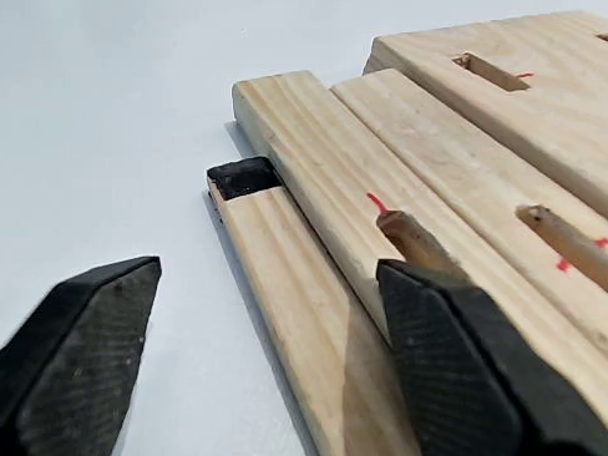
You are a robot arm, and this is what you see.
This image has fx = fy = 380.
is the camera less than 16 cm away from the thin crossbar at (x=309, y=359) Yes.
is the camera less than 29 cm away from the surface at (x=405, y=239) Yes.
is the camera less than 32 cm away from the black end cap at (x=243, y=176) Yes.
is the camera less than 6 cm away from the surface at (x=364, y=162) No.
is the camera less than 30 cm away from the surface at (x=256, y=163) Yes.
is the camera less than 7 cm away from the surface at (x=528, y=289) No.
